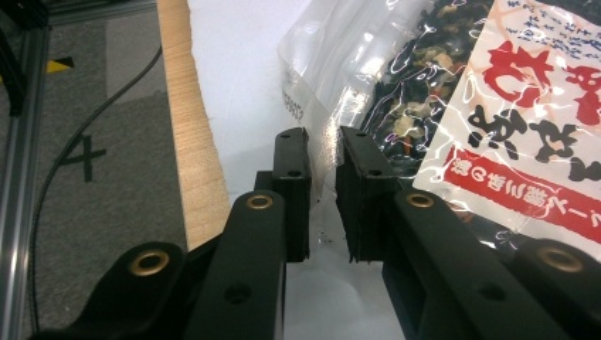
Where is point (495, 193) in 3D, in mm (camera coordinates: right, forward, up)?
(62, 97, -7)

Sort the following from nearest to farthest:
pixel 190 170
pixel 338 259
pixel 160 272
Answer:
pixel 160 272
pixel 338 259
pixel 190 170

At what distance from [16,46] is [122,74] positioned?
33.6 cm

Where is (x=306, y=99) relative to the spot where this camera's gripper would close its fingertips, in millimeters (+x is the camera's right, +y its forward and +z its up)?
(-2, 4, 21)

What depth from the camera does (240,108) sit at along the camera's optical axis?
12.9 cm

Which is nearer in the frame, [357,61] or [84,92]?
[357,61]

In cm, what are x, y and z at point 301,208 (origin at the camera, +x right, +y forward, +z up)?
(0.0, 8.4, -1.1)

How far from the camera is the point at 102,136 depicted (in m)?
0.83

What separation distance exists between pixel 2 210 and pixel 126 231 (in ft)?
0.94

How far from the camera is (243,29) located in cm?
14.3

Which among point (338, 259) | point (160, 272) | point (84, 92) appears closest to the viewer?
point (160, 272)

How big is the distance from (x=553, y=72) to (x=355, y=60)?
0.228 feet

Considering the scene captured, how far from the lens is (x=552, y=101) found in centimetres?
10.3

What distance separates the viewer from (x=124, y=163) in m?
0.80

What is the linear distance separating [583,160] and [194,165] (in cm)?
14.0

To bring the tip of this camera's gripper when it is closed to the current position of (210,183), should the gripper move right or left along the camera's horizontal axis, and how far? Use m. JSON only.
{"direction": "left", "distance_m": 0.043}

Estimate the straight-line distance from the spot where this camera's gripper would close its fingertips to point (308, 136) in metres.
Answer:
0.007

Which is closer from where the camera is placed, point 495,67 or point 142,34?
point 495,67

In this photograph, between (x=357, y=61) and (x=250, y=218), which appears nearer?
(x=250, y=218)

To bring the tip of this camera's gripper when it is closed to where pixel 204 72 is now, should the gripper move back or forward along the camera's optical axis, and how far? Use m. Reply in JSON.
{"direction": "forward", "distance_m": 0.028}

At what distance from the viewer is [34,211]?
758mm

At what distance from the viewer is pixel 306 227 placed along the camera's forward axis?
8.6cm

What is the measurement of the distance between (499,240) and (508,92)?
53mm

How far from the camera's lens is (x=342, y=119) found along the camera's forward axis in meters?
0.11

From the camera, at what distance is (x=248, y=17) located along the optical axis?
145mm

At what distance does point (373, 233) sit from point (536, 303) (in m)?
0.04

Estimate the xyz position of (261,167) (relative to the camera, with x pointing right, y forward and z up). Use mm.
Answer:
(-15, 115, 1)
